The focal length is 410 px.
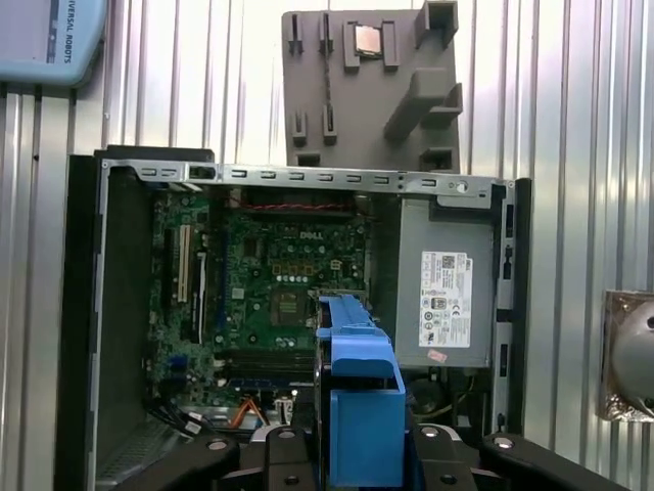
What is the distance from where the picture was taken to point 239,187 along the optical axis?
0.33 m

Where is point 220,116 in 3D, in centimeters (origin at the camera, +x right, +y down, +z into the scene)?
(-12.5, -16.1, 48.6)

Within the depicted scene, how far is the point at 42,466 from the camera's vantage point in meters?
0.47

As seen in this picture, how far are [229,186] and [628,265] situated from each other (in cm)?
49.8

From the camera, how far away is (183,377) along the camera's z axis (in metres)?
0.46

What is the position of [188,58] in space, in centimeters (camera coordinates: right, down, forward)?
(-16.4, -23.1, 48.5)

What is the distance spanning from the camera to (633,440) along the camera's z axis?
0.50 metres

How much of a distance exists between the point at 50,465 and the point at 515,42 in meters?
0.76

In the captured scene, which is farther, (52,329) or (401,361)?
(52,329)

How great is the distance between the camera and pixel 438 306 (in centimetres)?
33.1

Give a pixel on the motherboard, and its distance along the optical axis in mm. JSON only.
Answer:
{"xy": [285, 287], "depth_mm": 466}

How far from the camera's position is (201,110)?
1.591 feet

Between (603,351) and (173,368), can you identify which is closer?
(173,368)

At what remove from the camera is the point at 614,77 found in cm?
50.8

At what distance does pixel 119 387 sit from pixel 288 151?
0.998 ft

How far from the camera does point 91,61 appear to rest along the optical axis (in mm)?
456

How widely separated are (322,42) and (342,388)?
456mm

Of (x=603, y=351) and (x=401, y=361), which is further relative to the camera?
(x=603, y=351)
